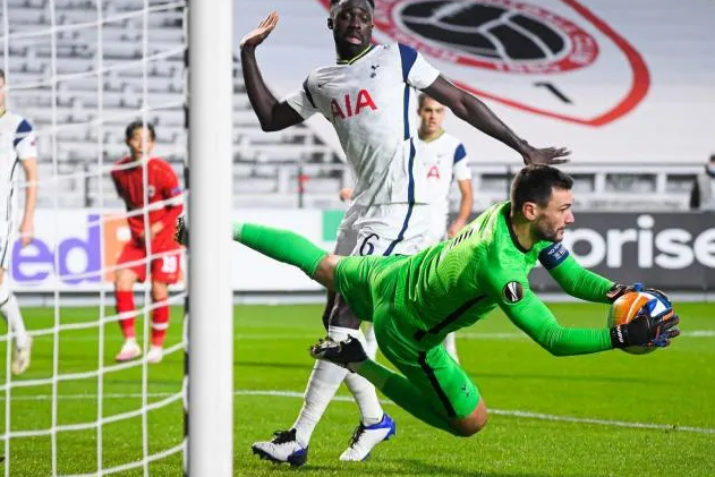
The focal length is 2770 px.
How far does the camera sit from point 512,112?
48573 mm

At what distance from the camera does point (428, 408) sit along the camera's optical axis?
36.1 ft

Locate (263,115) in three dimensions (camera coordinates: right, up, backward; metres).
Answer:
(-0.42, 0.55, -12.46)

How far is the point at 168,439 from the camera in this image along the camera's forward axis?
1415 cm

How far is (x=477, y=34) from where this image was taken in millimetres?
52781

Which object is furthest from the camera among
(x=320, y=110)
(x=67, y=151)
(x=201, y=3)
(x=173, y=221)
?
(x=67, y=151)

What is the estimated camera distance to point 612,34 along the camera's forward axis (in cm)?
5356

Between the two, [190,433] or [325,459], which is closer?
[190,433]

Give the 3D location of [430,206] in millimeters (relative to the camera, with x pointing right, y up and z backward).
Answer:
(333, 146, -12738)

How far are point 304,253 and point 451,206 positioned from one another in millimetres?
29861

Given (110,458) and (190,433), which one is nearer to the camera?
(190,433)

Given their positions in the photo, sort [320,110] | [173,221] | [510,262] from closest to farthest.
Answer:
[510,262], [320,110], [173,221]

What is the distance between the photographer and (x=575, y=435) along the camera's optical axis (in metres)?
14.2

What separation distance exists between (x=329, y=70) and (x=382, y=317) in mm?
1792

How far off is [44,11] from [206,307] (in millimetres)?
43880

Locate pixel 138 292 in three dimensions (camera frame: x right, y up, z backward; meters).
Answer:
(-2.77, -0.69, -35.21)

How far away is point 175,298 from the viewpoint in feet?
29.3

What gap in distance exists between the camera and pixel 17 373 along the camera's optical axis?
20516mm

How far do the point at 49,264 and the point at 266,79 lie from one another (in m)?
15.9

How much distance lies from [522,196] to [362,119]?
7.32 ft

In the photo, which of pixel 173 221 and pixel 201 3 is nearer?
pixel 201 3

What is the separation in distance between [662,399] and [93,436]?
4.91 metres

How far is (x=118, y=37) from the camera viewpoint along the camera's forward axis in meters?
50.6
